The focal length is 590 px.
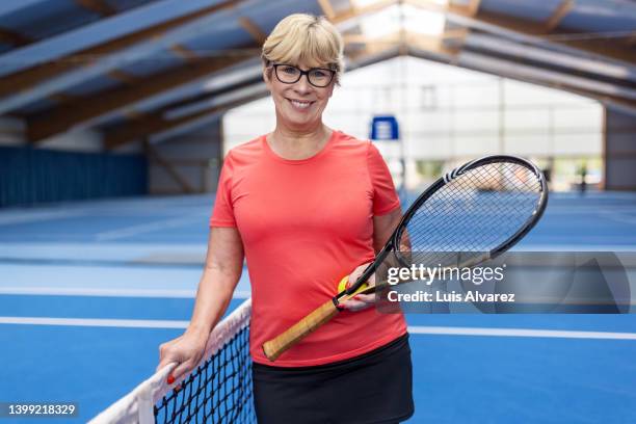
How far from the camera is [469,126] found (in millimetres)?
23891

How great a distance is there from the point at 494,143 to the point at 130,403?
23.8 m

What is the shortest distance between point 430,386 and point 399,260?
1890 millimetres

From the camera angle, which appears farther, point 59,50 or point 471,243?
point 59,50

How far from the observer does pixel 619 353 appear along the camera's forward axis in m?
3.46

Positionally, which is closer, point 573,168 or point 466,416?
point 466,416

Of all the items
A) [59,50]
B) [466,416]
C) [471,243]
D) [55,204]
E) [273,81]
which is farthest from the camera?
[55,204]

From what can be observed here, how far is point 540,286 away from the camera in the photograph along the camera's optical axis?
5.03ft

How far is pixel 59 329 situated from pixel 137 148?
2352cm

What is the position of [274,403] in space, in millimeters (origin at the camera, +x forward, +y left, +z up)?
(1296, 94, -420)

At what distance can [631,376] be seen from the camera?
10.2ft

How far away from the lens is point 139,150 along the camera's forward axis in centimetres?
2659

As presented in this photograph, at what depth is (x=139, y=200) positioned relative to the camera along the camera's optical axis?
73.4ft

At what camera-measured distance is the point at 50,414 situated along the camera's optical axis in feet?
9.18

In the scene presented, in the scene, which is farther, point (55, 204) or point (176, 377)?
point (55, 204)

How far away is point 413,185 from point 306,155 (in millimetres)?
24034

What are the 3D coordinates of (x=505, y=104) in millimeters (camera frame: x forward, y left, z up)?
(23641, -7488, 4294)

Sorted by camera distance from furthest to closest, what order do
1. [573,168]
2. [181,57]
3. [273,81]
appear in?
[573,168], [181,57], [273,81]

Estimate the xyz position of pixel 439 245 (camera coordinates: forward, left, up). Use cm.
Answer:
(160, -33, -9)

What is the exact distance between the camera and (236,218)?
4.18 ft

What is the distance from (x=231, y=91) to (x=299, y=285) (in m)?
21.4

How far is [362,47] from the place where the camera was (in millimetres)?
19766

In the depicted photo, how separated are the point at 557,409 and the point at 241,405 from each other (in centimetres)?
147
